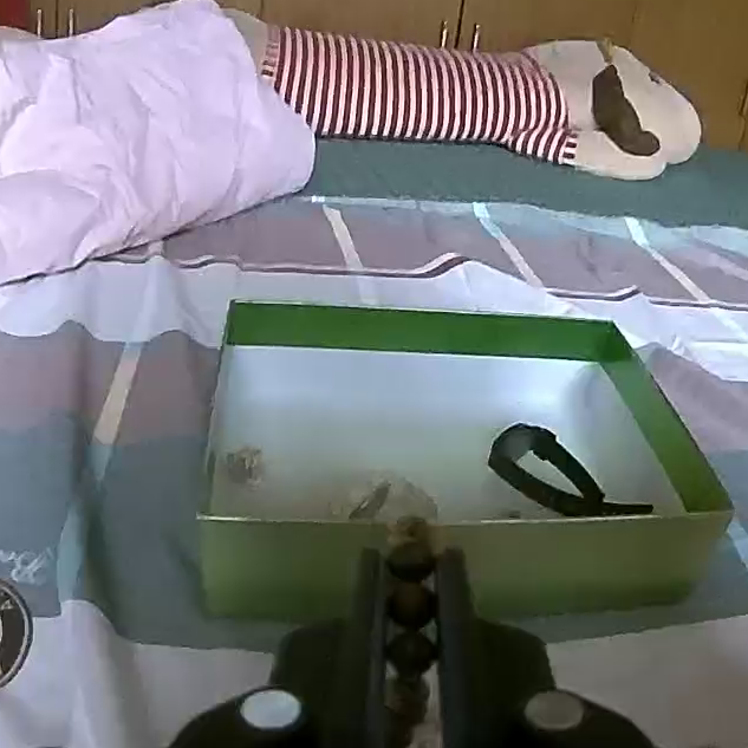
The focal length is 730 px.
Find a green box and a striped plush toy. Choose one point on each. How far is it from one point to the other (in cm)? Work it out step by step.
Green box: at (323, 395), depth ≈ 50.8 cm
Striped plush toy: at (585, 106), depth ≈ 113.8 cm
Offset across the image ≈ 59.7 cm
Depth offset = 113.8 - 50.8 = 63.0 cm
Straight-line distance = sqrt(offset across the image^2 + depth offset^2) = sqrt(59.7^2 + 63.0^2) = 86.8 cm
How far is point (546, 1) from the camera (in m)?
1.291
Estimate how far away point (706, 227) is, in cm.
92.7
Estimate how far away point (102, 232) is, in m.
0.624
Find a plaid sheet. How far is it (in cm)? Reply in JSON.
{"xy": [21, 437], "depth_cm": 43.0}
